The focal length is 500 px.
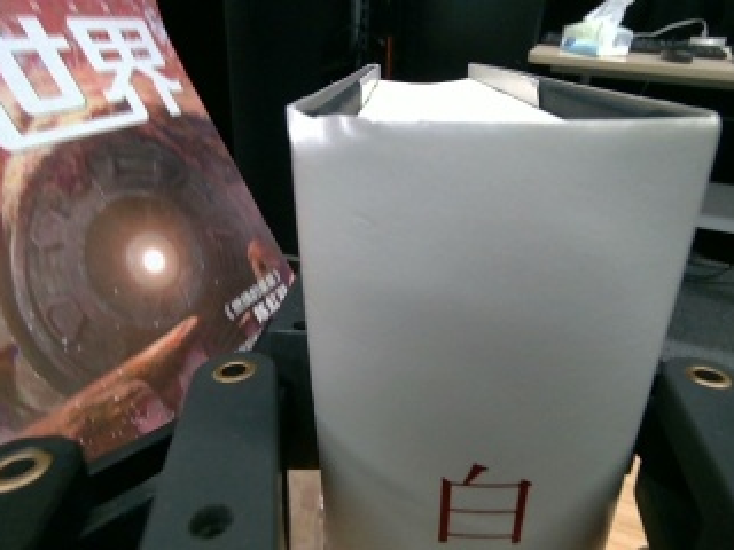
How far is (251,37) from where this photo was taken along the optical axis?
1191 millimetres

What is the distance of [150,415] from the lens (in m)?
0.180

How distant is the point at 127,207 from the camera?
0.185 metres

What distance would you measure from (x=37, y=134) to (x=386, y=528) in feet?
0.540

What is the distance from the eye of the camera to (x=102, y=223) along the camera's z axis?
6.99 inches

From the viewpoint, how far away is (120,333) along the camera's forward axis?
0.579 feet

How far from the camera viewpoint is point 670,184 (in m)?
0.048

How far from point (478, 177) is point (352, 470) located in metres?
0.044

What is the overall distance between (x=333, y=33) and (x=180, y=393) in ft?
5.477

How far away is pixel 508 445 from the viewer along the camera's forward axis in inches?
2.36

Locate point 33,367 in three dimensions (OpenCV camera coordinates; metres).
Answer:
(-0.099, 0.028, 0.155)

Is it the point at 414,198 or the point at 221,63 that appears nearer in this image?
the point at 414,198

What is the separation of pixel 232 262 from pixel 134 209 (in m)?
0.046

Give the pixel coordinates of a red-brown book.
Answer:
(88, 262)

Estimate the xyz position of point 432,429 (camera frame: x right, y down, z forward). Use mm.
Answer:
(8, 19, 60)

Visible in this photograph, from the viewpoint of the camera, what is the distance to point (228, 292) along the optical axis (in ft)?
0.707

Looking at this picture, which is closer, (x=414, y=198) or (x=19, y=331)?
(x=414, y=198)

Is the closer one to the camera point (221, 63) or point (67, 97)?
point (67, 97)
